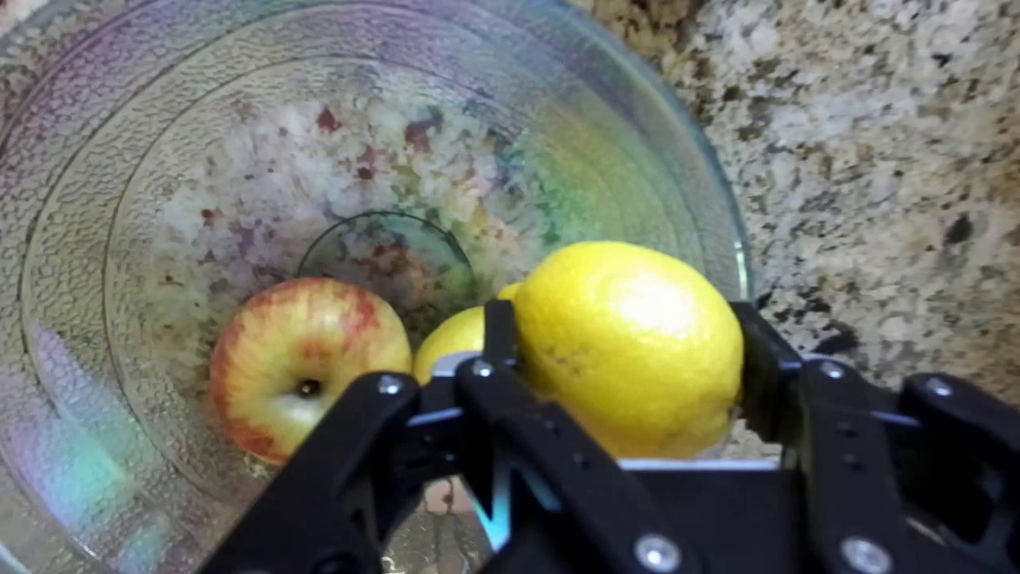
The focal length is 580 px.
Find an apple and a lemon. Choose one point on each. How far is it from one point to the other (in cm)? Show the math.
Apple: pixel (316, 333), depth ≈ 22.8 cm
Lemon: pixel (628, 328), depth ≈ 13.8 cm
Offset in the image plane ≈ 10.4 cm
Depth offset = 22.8 - 13.8 = 9.0 cm
Distance = sqrt(offset in the image plane^2 + depth offset^2) = sqrt(10.4^2 + 9.0^2) = 13.8 cm
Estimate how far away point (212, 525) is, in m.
0.29
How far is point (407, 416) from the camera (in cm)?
11.0
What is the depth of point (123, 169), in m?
0.22
